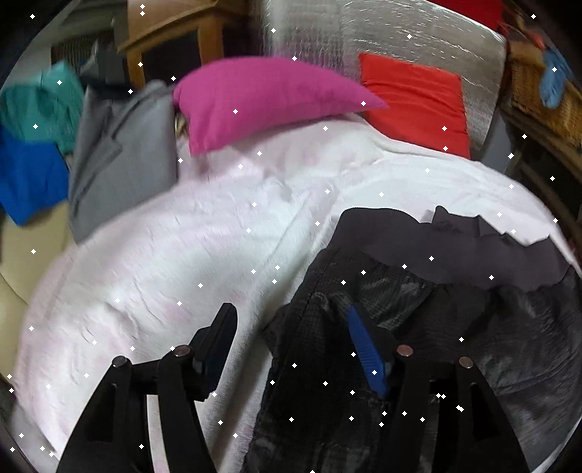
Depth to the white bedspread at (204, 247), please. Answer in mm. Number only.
262
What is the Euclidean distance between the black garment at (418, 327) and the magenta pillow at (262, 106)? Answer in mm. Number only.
359
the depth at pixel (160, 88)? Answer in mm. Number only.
397
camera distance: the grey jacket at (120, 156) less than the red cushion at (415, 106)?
yes
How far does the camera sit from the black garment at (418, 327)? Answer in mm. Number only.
127
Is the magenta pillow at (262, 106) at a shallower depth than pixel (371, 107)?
yes
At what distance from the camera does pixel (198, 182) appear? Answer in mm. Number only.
400
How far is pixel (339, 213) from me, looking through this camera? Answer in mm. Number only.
301
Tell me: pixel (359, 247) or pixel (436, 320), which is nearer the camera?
pixel (436, 320)
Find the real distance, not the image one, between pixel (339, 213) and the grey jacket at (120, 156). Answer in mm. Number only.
454
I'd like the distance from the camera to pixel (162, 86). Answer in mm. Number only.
400
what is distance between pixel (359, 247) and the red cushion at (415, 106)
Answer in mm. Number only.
655
